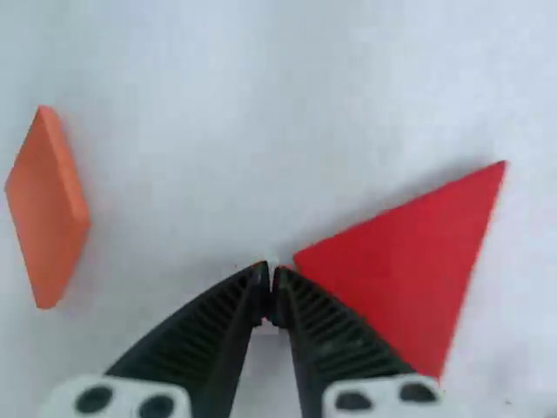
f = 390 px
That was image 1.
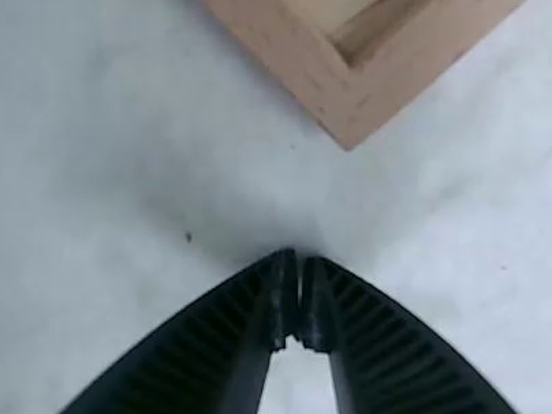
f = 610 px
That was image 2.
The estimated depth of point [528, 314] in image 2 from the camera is 0.117 metres.
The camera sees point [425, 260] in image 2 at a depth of 0.113 metres.
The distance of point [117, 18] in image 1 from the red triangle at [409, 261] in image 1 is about 0.143 metres.
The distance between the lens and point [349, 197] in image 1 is 0.139 metres.
